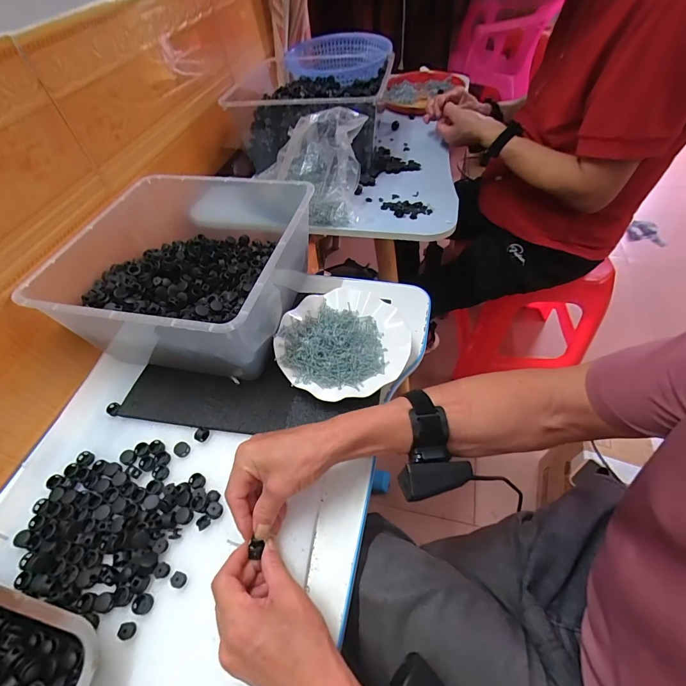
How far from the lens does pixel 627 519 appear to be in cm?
33.7

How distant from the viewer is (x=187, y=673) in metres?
0.32

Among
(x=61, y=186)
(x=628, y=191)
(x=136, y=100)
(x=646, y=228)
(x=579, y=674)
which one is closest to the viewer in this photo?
(x=579, y=674)

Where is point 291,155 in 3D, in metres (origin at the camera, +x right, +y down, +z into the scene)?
(-0.091, -0.330, 0.631)

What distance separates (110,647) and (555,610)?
44.9 centimetres

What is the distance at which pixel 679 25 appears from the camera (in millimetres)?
427

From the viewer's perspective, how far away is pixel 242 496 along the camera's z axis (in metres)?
0.35

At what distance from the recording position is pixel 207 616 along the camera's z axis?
0.35 m

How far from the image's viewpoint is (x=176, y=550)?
0.38m

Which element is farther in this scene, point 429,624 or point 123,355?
point 123,355

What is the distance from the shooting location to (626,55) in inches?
19.06

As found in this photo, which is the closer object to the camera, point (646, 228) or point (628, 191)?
point (628, 191)

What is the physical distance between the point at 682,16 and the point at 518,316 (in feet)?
3.23

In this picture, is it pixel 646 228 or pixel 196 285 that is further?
pixel 646 228

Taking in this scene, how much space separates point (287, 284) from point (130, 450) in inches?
12.78

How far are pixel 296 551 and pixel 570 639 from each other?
11.17 inches

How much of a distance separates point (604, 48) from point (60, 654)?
3.086 feet

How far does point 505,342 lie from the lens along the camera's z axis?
52.40 inches

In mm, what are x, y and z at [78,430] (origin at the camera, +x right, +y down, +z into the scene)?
(-351, 116, 475)

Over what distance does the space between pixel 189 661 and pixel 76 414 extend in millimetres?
343

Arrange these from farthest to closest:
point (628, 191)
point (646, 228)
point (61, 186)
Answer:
point (646, 228), point (628, 191), point (61, 186)

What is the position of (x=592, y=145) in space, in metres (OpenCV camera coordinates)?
(0.388, -0.306, 0.556)

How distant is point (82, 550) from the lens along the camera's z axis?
378 mm
